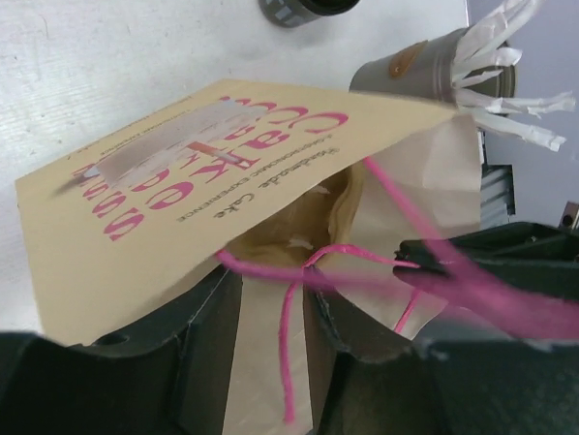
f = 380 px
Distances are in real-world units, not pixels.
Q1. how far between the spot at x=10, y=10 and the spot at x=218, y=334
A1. 0.369m

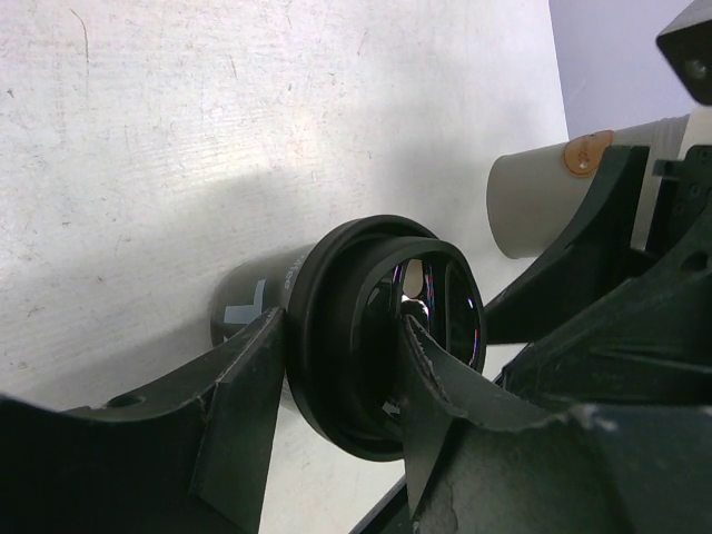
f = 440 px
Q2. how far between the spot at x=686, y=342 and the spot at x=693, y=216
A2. 0.055m

